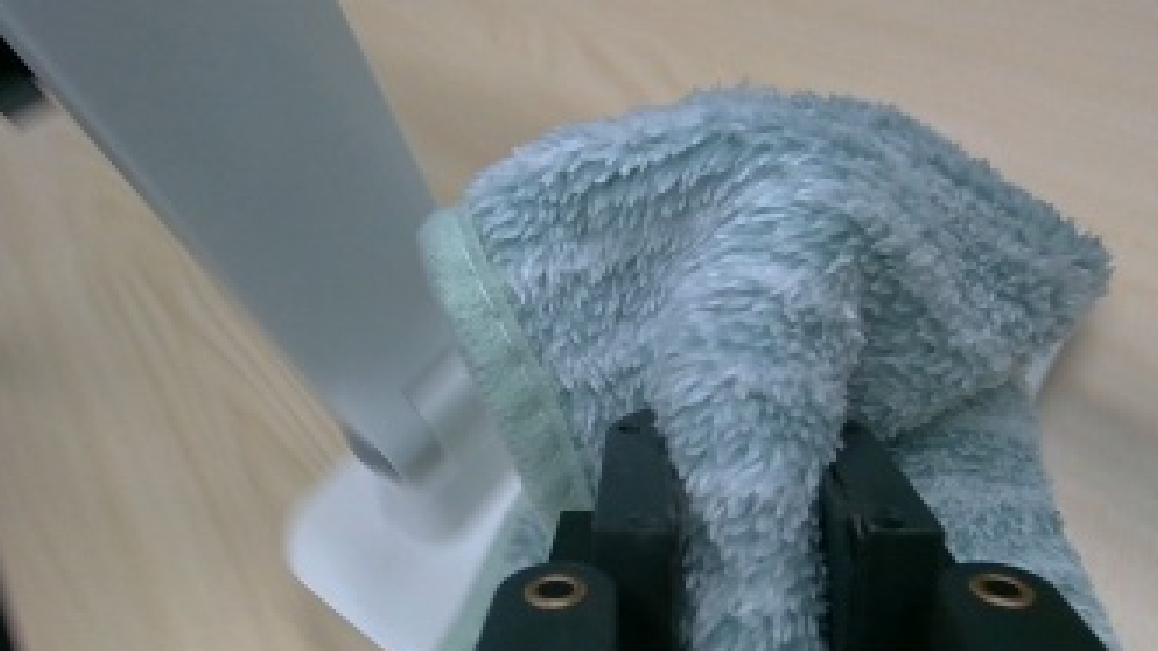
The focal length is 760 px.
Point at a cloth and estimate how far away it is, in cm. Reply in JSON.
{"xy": [799, 264], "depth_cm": 8.9}
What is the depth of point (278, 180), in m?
0.11
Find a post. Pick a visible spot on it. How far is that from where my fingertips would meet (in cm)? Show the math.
Where the fingertips would meet: pixel (723, 463), depth: about 11.2 cm
Post: pixel (239, 173), depth: about 10.5 cm
Ahead = object depth - fingertip depth = 10.5 - 11.2 = -0.7 cm
Right of the fingertips: about -6.8 cm
Down from the fingertips: about -4.1 cm
Straight-line distance = sqrt(ahead^2 + right^2 + down^2) = sqrt((-0.7)^2 + (-6.8)^2 + (-4.1)^2) = 8.0 cm
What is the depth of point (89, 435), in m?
0.22
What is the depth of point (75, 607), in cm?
18.1
